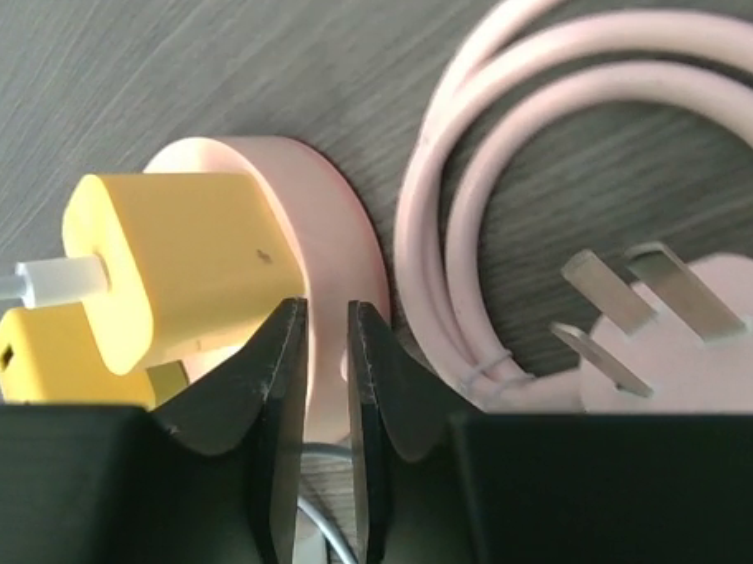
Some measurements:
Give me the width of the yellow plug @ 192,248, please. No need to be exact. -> 4 centimetres
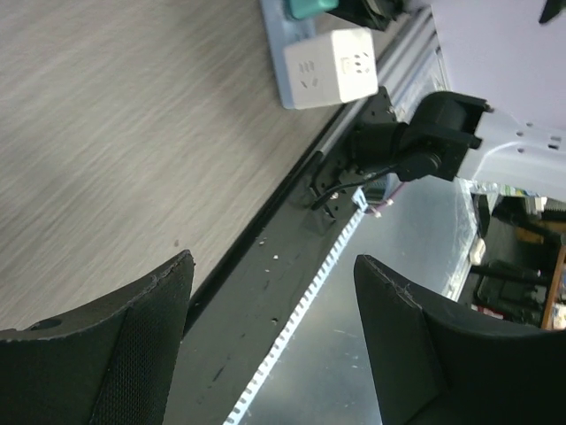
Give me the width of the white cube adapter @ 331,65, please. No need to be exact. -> 6 centimetres
